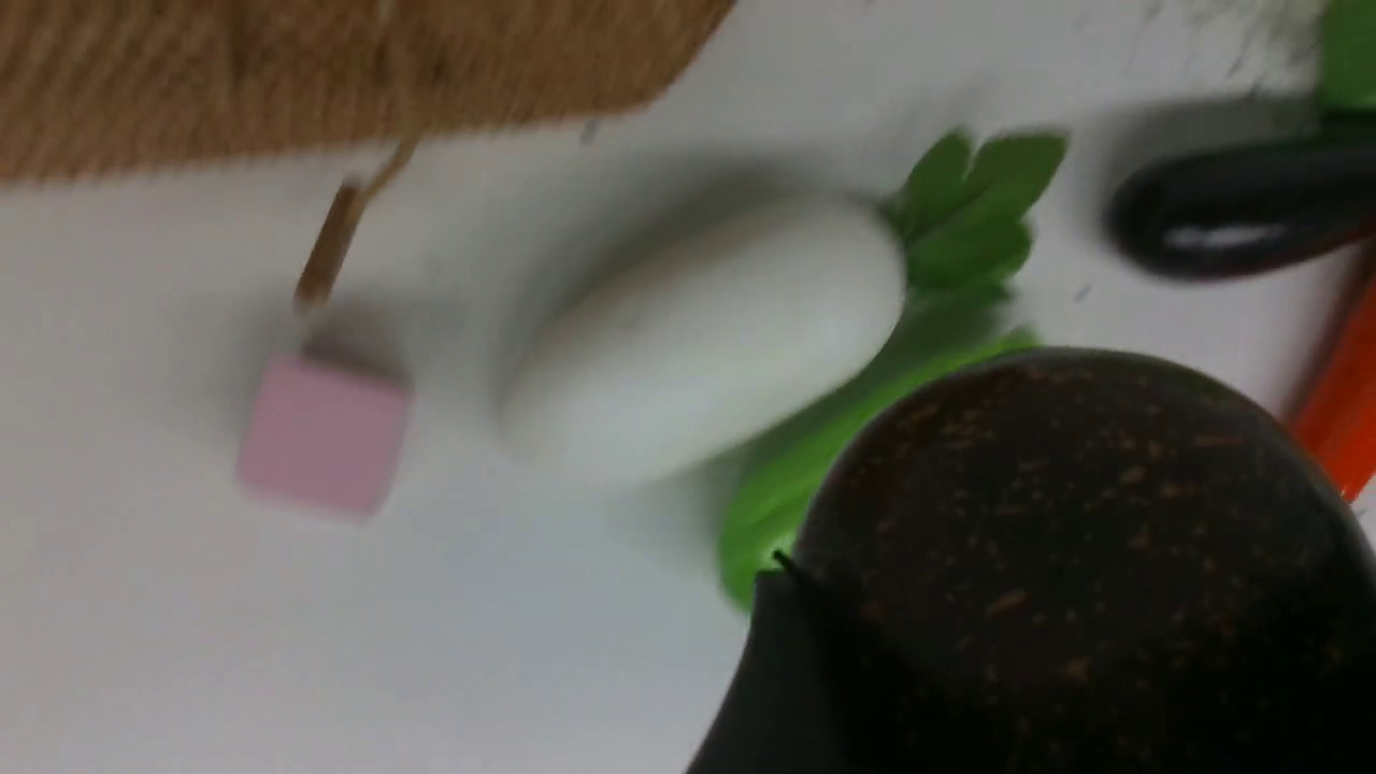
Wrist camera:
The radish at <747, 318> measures 5.9 centimetres across.
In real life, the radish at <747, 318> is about 13.4 centimetres long.
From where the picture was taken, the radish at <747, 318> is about 27.1 centimetres away.
